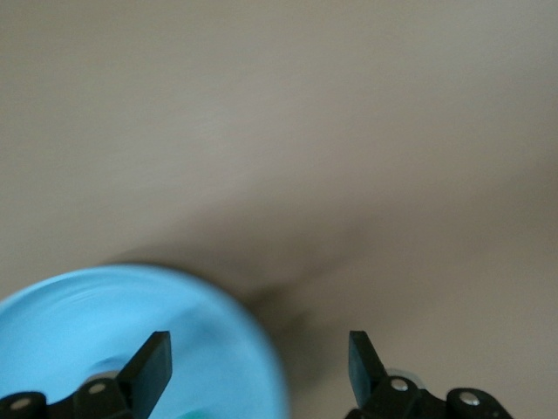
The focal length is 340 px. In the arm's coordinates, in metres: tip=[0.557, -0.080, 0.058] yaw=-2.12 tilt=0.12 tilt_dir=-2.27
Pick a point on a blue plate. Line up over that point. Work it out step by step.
Blue plate: at (74, 326)
Spot straight below the gripper: (255, 294)
Error right in the image ≈ -0.113 m
Error up in the image ≈ -0.012 m
Image right, in the arm's axes = (cos(yaw), sin(yaw)) = (cos(-2.12), sin(-2.12)) = (-0.522, -0.853)
Image up, in the arm's axes = (-sin(yaw), cos(yaw)) = (0.853, -0.522)
Move = error right · image right + error up · image up = -0.113 · (-0.522, -0.853) + (-0.012) · (0.853, -0.522) = (0.049, 0.103) m
Target = tip + move = (0.557, -0.080) + (0.049, 0.103) = (0.606, 0.023) m
Distance to move = √(0.049² + 0.103²) = 0.114 m
Lined up before the move (within 0.02 m)? 0.114 ≥ 0.02, so no
